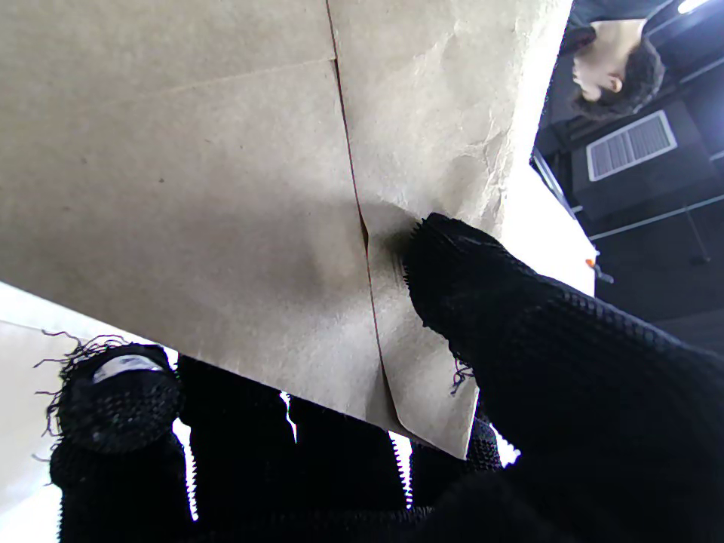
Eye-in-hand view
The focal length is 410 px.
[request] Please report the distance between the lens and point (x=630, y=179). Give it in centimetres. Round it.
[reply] 324 cm, roughly.
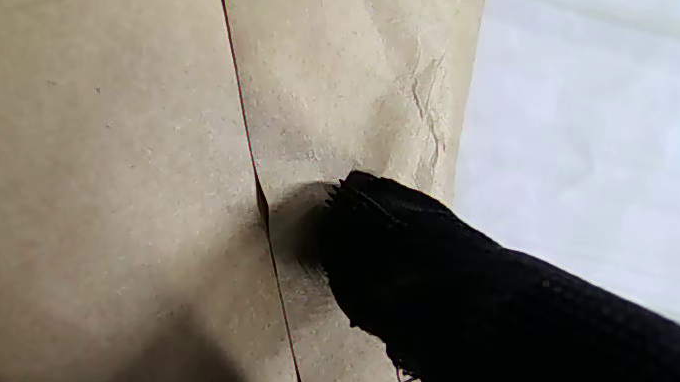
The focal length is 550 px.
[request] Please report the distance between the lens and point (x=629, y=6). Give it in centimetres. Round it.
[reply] 77 cm, roughly.
